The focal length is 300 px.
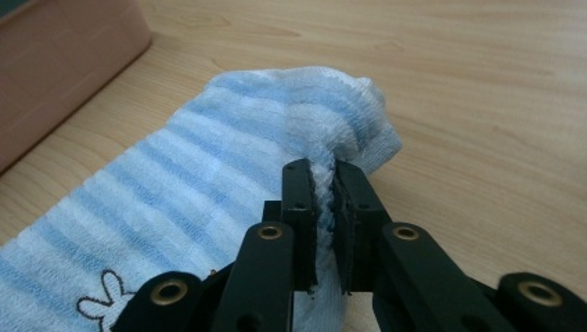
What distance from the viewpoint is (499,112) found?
0.574ft

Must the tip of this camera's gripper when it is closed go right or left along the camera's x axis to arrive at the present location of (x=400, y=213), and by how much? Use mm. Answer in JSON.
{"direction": "right", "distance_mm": 45}

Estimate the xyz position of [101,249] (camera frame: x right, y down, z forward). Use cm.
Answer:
(-7.2, 3.2, 11.2)

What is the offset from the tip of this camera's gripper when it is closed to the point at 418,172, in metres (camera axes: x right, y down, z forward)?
(0.058, -0.003, 0.048)

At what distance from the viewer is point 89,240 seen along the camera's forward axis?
11.4 cm

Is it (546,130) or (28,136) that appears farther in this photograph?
(28,136)

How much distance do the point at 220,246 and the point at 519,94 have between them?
7.59 inches

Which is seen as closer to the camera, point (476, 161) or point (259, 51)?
point (476, 161)

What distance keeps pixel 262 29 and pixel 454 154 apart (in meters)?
0.188

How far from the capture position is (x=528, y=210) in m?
0.141

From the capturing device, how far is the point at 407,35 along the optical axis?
0.748 ft

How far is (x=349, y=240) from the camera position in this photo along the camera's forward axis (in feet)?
0.253

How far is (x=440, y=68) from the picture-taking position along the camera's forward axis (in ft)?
0.664

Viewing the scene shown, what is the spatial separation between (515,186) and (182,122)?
6.89 inches

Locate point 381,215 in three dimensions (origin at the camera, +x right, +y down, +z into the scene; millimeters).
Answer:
(22, 12, 75)

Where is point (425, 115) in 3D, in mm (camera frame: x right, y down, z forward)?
(80, -30, 182)

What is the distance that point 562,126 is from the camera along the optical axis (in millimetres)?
164

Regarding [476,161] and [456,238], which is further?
[476,161]

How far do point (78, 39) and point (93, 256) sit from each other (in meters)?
0.181

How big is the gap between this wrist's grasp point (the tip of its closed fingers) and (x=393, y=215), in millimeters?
58

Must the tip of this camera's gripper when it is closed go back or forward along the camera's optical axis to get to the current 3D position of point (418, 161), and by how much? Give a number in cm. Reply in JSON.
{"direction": "forward", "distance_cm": 5.2}

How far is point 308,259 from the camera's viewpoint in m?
0.077

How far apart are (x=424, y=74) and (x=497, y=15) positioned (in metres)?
0.087

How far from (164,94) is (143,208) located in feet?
0.435

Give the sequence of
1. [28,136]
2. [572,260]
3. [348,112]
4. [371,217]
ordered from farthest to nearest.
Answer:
[28,136], [572,260], [348,112], [371,217]

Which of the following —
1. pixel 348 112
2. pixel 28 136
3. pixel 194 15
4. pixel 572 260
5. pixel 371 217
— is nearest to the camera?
pixel 371 217

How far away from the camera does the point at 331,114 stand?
10.1cm
